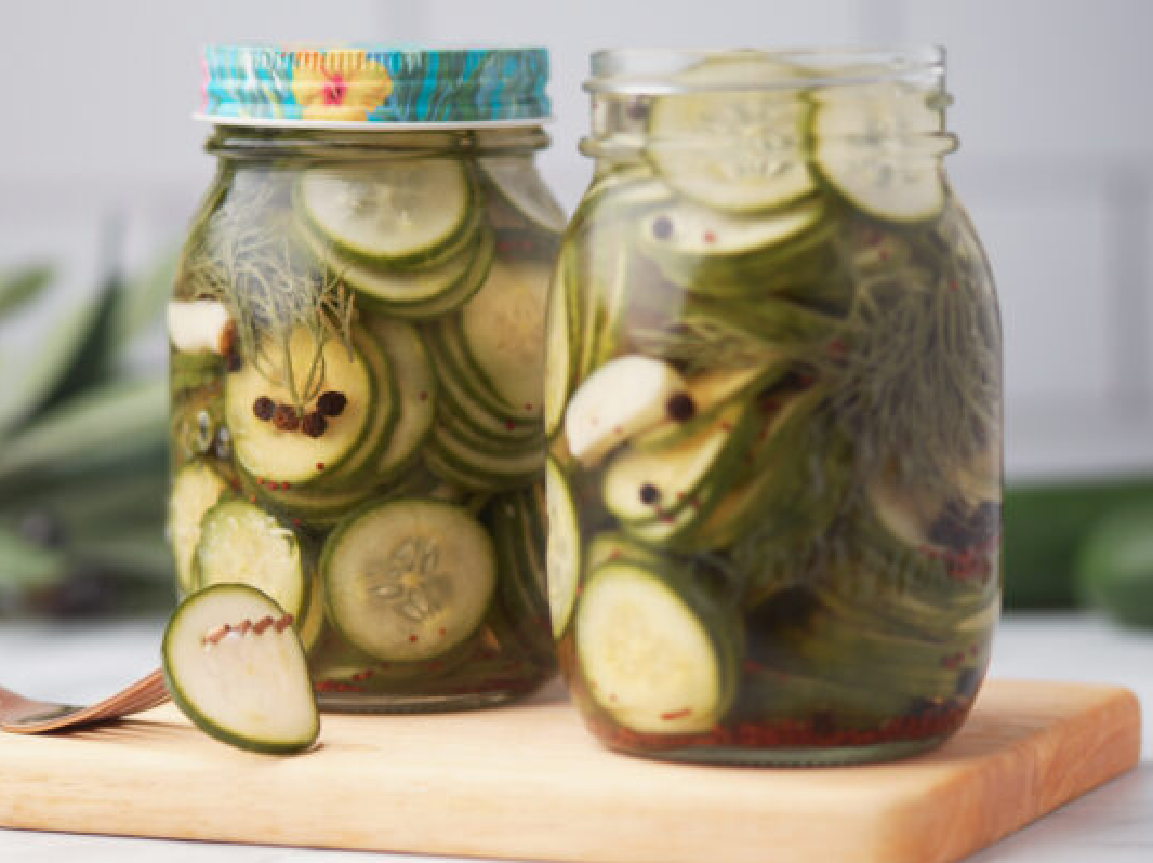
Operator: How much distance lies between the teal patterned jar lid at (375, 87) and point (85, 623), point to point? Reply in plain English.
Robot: The distance is about 0.360 m.
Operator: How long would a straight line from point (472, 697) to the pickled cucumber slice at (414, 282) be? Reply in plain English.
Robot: They're about 0.089 m apart.
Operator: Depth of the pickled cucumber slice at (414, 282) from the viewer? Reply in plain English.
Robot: Estimated at 0.703 m.
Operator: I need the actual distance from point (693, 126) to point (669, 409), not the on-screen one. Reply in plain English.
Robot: Just about 0.054 m.
